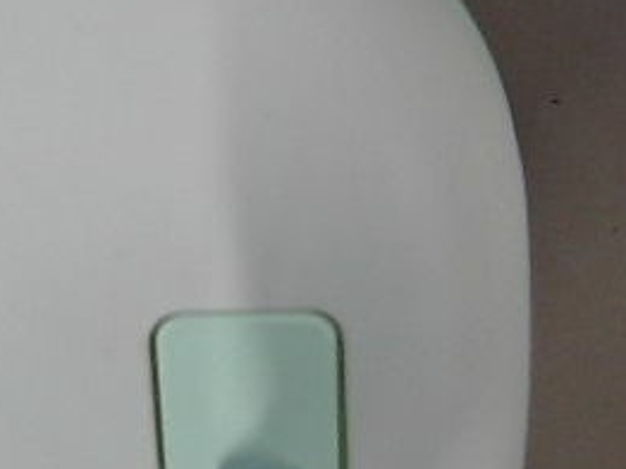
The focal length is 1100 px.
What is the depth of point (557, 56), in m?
0.309
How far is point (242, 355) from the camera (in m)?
0.145
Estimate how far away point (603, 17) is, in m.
0.304
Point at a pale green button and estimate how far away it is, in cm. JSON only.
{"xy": [247, 384], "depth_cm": 14.6}
